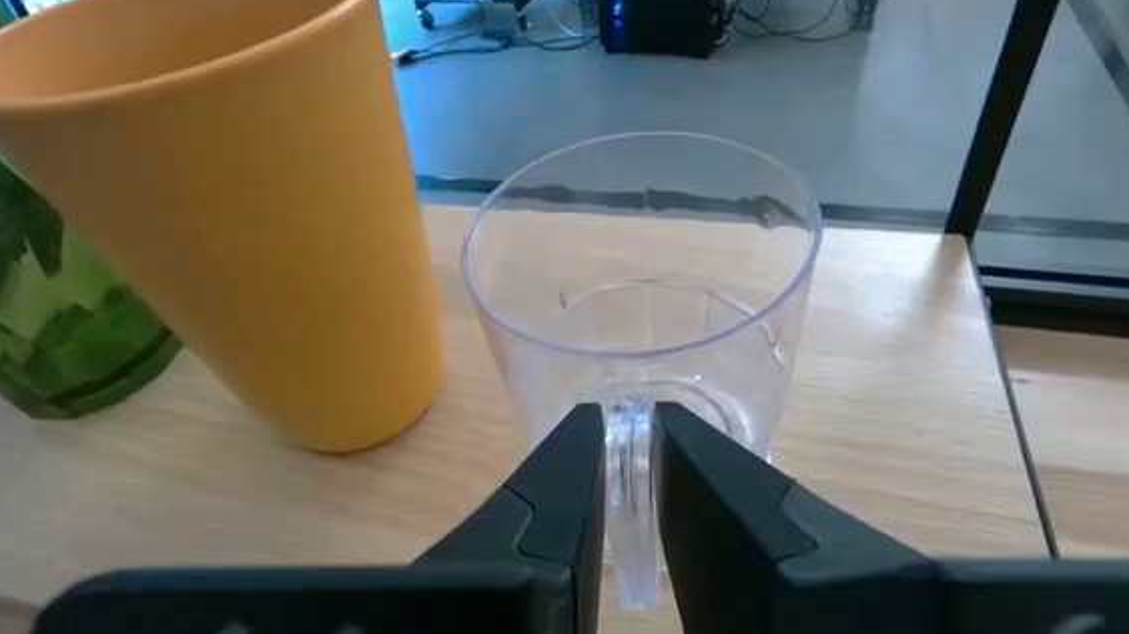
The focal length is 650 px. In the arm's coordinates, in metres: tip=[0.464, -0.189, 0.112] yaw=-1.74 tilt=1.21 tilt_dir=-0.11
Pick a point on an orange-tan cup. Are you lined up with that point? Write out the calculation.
Orange-tan cup: pixel (183, 99)
Going straight down, the gripper lands at: (665, 621)
Error right in the image ≈ -0.072 m
Error up in the image ≈ 0.041 m
Image right, in the arm's axes = (cos(yaw), sin(yaw)) = (cos(-1.74), sin(-1.74)) = (-0.168, -0.986)
Image up, in the arm's axes = (-sin(yaw), cos(yaw)) = (0.986, -0.168)
Move = error right * image right + error up * image up = -0.072 * (-0.168, -0.986) + 0.041 * (0.986, -0.168) = (0.053, 0.064) m
Goal = tip + move = (0.464, -0.189) + (0.053, 0.064) = (0.517, -0.125) m
Distance to move = sqrt(0.053^2 + 0.064^2) = 0.083 m
Lined up (within 0.02 m)? 0.083 >= 0.02, so no
